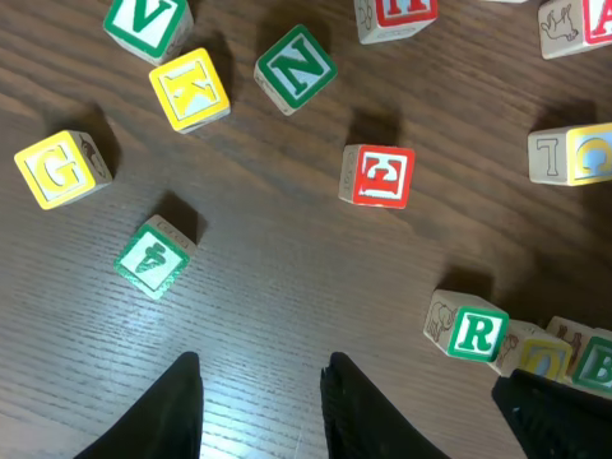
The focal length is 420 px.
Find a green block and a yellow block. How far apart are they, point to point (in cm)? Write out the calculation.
Green block: at (297, 68), depth ~ 19.8 cm
Yellow block: at (594, 140), depth ~ 21.2 cm
Gap in the image plane ~ 15.8 cm
Depth gap = 21.2 - 19.8 = 1.4 cm
Straight-line distance = sqrt(gap in the image plane**2 + depth gap**2) = sqrt(15.8**2 + 1.4**2) = 15.9 cm
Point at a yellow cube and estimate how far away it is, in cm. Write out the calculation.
Pixel: (186, 83)
Opposite edges: (176, 60), (204, 124)
Span in the image = sqrt((204 - 176)**2 + (124 - 60)**2) = 70 px
True span ~ 3.2 cm
Distance = focal length * true span / span in the image = 420 * 3.2 / 70 = 19.2 cm
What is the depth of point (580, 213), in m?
0.250
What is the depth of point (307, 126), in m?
0.233
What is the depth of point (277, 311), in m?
0.250
